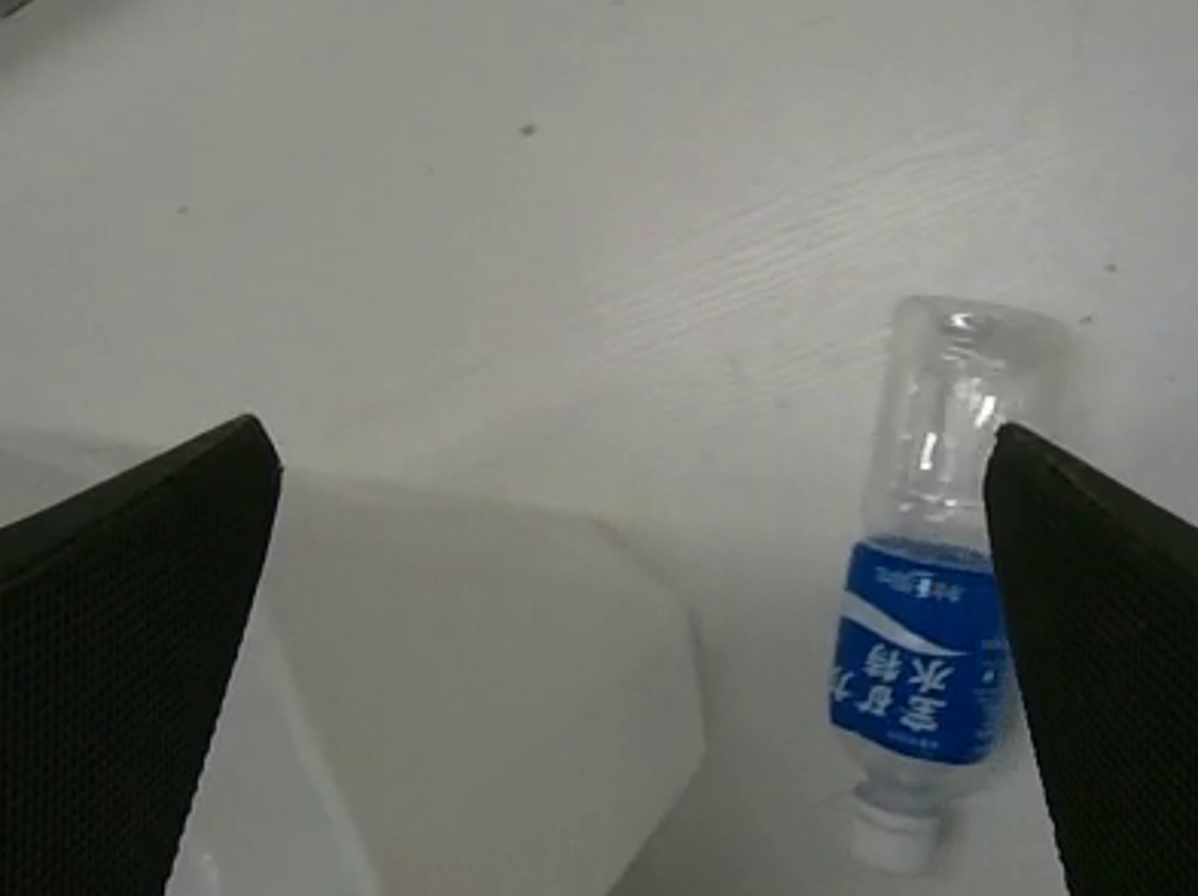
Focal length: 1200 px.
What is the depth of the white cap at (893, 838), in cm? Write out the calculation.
True span ≈ 3.2 cm
Edge pixels: (850, 829), (934, 848)
Span in the image = sqrt((934 - 850)^2 + (848 - 829)^2) = 86 px
Distance = focal length * true span / span in the image = 1200 * 3.2 / 86 = 44.7 cm
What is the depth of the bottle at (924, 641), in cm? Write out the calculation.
True span ≈ 22.0 cm
Edge pixels: (886, 870), (982, 305)
Span in the image = sqrt((982 - 886)^2 + (870 - 305)^2) = 573 px
Distance = focal length * true span / span in the image = 1200 * 22.0 / 573 = 46.1 cm
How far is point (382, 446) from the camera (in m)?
0.57
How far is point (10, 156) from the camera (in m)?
0.68
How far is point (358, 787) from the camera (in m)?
0.24
